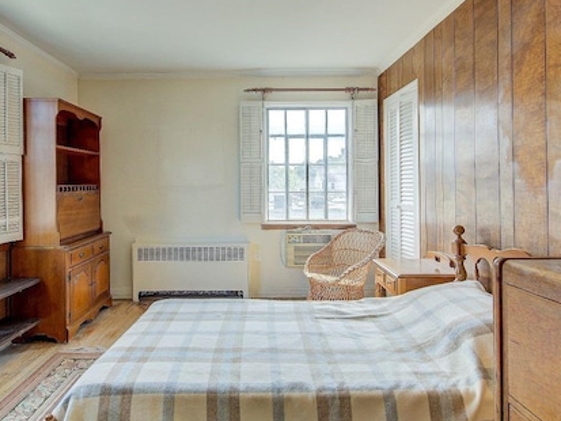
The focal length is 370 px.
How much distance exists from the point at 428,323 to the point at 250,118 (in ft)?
9.68

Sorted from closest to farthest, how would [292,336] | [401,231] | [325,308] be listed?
[292,336]
[325,308]
[401,231]

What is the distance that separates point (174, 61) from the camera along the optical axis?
3659 millimetres

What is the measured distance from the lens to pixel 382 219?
4.24 metres

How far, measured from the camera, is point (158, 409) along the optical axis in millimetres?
1259

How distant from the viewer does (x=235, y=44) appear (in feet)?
10.6

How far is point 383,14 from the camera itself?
2784mm

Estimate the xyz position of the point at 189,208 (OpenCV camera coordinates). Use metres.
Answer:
(-1.07, -0.03, 4.19)

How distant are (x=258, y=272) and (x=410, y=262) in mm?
1828

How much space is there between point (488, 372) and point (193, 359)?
110 centimetres

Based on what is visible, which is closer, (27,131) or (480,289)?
(480,289)

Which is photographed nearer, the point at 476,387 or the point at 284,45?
the point at 476,387

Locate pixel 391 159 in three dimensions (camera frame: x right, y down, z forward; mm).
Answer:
(1114, -532, 3854)

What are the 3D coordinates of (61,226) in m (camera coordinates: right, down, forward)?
(-1.91, 0.13, 3.05)

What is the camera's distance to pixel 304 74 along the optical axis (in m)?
4.12

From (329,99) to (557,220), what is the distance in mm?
2818

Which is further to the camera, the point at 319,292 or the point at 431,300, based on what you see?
the point at 319,292

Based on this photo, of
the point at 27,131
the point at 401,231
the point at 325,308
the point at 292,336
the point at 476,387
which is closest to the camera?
the point at 476,387

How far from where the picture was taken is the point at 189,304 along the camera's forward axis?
2224 millimetres

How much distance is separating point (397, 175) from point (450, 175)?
1.01 m

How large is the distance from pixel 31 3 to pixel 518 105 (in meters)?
3.12

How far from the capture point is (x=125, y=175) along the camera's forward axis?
161 inches

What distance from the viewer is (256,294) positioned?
4303 millimetres
